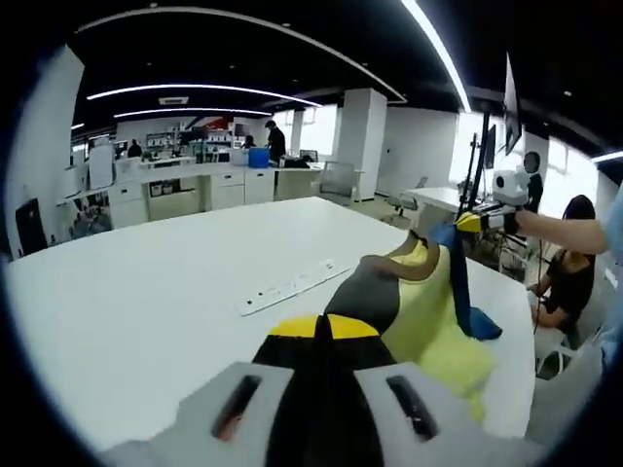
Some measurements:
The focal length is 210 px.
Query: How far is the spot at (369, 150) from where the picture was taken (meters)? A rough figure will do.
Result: roughly 4.1 meters
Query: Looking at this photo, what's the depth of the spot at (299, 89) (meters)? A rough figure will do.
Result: roughly 4.4 meters
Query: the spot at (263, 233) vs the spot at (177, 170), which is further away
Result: the spot at (177, 170)
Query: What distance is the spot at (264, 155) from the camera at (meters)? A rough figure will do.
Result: roughly 2.4 meters
